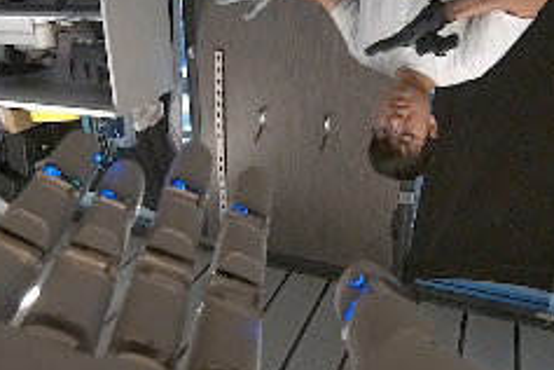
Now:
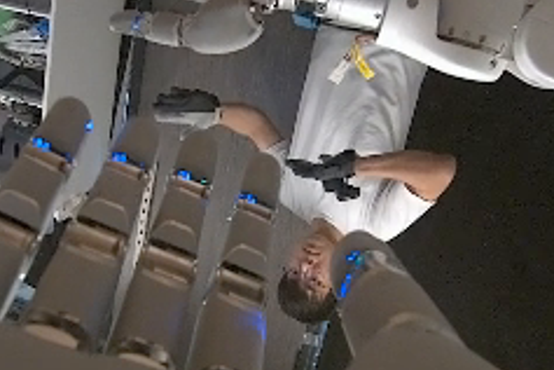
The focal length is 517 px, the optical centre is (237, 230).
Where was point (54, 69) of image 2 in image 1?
out of view
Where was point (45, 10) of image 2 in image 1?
out of view
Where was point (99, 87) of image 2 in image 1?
out of view
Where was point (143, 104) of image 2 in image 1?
out of view
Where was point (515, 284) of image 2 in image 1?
out of view
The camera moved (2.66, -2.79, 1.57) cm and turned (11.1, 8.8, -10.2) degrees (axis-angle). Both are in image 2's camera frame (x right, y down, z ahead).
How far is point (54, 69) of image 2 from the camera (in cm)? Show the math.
Match in image 1: out of view, so can't triangulate
Depth ≈ 175.9 cm
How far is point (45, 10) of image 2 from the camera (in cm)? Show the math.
Match in image 1: out of view, so can't triangulate
Depth ≈ 181.5 cm
